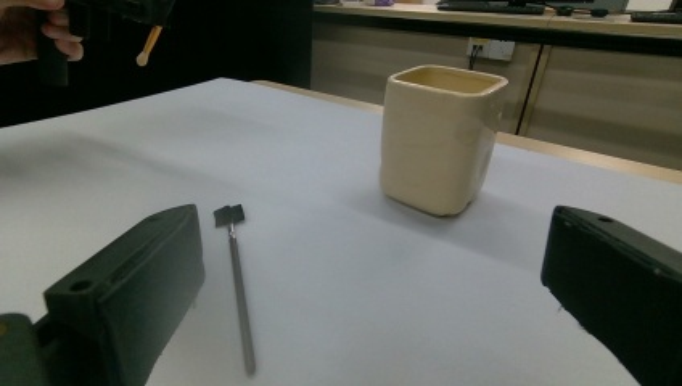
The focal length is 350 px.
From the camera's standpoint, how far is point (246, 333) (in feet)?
0.661

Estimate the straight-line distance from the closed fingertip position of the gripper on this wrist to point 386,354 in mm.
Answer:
116

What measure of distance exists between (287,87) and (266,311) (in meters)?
0.606

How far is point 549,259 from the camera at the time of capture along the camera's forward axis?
0.278ft

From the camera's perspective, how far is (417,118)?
10.62 inches

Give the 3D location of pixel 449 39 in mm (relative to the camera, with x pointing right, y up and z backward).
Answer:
(452, 631, -1427)

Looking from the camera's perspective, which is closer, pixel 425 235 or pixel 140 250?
pixel 140 250

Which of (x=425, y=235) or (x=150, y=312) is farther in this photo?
(x=425, y=235)

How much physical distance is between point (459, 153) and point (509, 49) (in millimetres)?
1293

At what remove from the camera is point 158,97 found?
0.601 metres

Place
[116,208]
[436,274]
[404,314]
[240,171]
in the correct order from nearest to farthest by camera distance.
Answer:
[404,314] < [436,274] < [116,208] < [240,171]

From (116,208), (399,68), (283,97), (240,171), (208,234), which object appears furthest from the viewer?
(399,68)

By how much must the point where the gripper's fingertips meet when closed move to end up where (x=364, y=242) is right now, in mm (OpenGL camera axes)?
(11, -31, -164)

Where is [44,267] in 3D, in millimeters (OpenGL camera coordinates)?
(-211, -54, -248)

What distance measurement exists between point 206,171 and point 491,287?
295 mm

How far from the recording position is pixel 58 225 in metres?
0.288

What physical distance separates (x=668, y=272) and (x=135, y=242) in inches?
3.65

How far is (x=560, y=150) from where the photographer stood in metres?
0.480

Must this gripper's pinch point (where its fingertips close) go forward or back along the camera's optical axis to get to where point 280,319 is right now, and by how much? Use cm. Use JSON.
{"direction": "forward", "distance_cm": 10.0}

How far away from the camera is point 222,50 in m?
1.090

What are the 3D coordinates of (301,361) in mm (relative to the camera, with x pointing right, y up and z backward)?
(-21, -92, -190)

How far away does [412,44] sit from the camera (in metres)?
1.518

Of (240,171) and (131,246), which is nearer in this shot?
(131,246)

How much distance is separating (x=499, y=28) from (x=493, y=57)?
37.8cm

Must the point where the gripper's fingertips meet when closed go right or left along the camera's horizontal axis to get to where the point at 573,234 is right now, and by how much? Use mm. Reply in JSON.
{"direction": "right", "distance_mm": 43}

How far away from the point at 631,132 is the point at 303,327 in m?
1.514

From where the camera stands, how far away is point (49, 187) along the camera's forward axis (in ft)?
1.119
